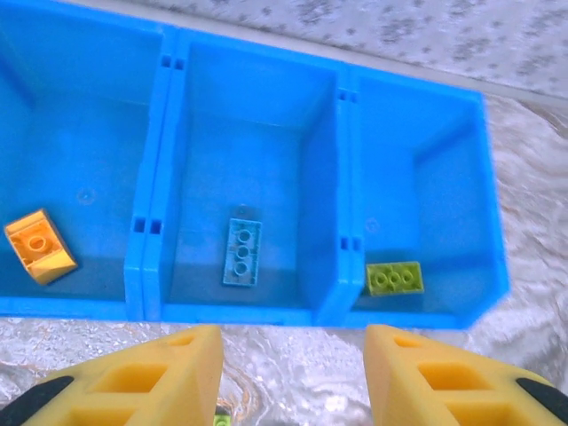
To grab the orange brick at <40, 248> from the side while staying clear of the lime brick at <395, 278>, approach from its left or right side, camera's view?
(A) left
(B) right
A
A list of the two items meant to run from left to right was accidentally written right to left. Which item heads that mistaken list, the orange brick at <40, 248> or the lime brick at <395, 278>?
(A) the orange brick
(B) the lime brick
B
